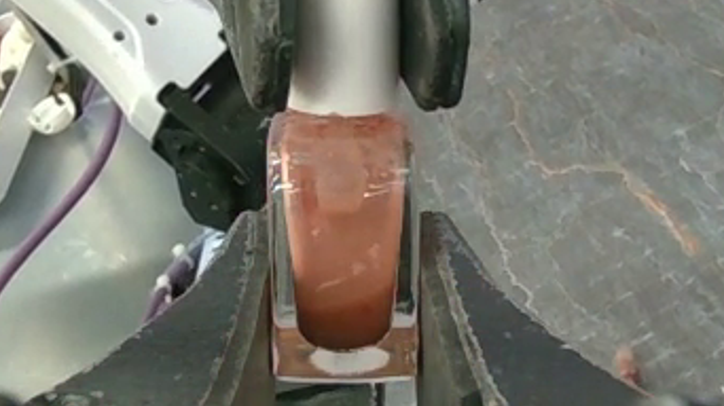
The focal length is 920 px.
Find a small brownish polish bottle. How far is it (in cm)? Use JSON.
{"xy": [337, 138], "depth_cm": 11.9}
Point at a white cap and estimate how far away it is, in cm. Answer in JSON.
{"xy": [344, 68], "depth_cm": 11.9}
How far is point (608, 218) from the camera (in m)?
0.495
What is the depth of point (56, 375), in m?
0.574
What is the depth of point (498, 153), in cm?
56.8
